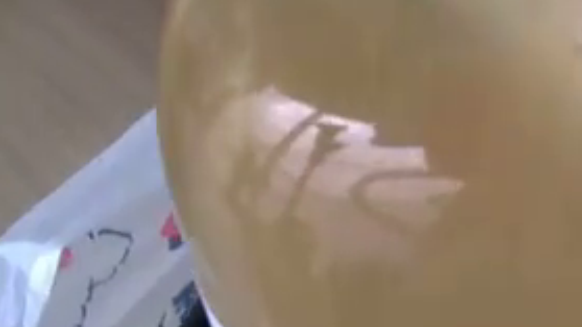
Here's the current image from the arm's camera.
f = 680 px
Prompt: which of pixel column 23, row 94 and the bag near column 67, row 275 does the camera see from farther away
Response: Pixel column 23, row 94.

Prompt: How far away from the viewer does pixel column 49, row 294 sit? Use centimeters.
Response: Around 23.7 centimeters.

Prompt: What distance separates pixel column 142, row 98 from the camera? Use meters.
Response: Around 0.436 meters.

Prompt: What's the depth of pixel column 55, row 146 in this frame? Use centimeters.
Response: Around 42.1 centimeters.

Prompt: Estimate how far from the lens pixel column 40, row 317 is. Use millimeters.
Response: Around 235 millimeters.

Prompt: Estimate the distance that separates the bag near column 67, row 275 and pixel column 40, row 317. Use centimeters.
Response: Around 1.6 centimeters.

